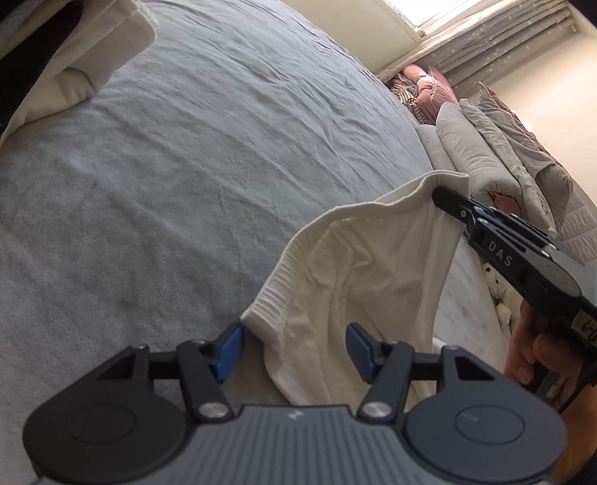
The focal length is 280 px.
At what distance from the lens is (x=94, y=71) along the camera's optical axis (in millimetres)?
124

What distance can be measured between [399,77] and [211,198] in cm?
225.6

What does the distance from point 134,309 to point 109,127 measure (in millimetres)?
130

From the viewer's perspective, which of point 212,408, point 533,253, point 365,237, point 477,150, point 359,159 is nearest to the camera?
point 212,408

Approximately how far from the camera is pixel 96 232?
12.1 centimetres

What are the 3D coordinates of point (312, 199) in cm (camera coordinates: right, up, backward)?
(1.8, 6.1, -26.4)

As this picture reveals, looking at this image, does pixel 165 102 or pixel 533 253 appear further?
pixel 165 102

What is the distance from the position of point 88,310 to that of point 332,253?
0.485 feet

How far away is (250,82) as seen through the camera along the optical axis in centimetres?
29.4

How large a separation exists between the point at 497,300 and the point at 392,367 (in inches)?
35.01

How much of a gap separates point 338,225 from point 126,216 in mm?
132

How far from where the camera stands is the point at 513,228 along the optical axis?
0.170 m

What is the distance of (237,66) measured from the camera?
11.46 inches

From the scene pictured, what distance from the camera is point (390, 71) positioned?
5.712 ft

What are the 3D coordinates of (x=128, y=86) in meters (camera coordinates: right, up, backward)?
(-0.139, 0.147, -0.168)

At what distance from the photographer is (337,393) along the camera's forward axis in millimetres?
172

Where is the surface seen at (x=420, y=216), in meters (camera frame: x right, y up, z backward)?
(0.095, 0.035, -0.194)

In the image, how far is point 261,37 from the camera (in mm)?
413

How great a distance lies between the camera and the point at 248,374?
0.148 m

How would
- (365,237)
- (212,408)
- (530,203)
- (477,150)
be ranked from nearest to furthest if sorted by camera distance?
(212,408)
(365,237)
(530,203)
(477,150)

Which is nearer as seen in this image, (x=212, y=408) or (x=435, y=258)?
(x=212, y=408)

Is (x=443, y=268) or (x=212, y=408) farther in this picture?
(x=443, y=268)

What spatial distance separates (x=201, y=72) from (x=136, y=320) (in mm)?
263
